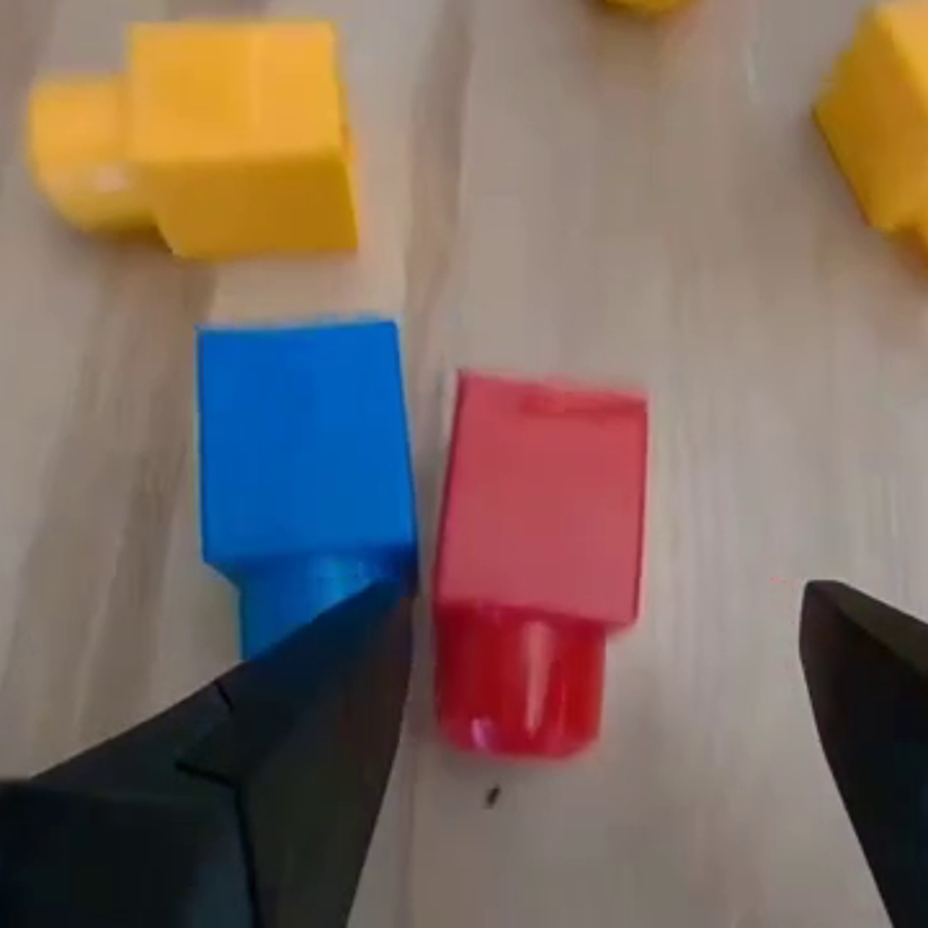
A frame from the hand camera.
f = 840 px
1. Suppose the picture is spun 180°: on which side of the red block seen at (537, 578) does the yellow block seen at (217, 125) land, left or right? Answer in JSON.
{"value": "right"}
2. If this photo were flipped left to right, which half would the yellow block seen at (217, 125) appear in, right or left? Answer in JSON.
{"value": "right"}
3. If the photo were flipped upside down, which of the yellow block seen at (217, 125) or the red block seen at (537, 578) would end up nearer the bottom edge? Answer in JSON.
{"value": "the yellow block"}
